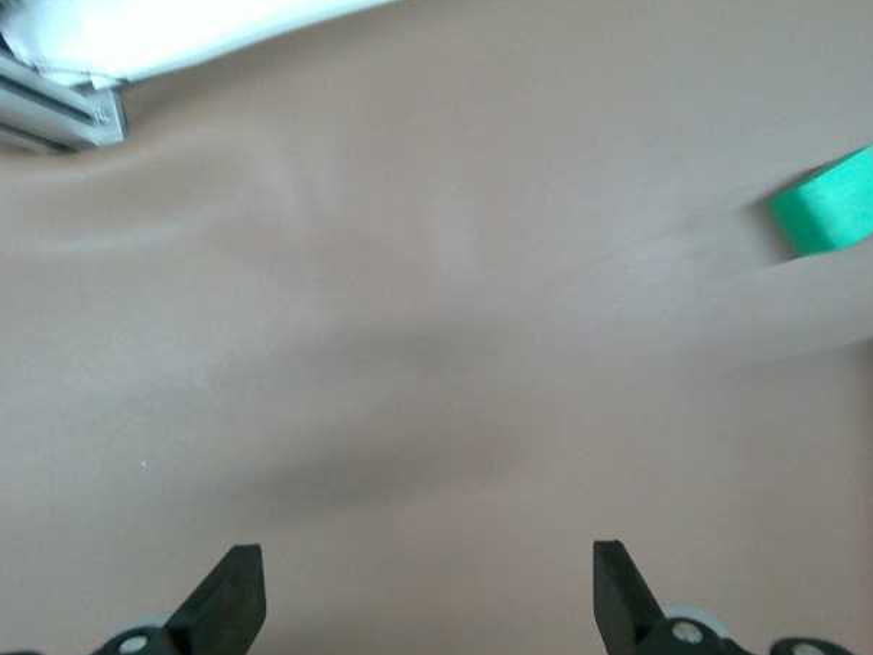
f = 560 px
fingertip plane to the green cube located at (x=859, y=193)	19.8cm
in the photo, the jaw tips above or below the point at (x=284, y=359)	below
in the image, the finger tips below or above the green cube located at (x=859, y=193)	below
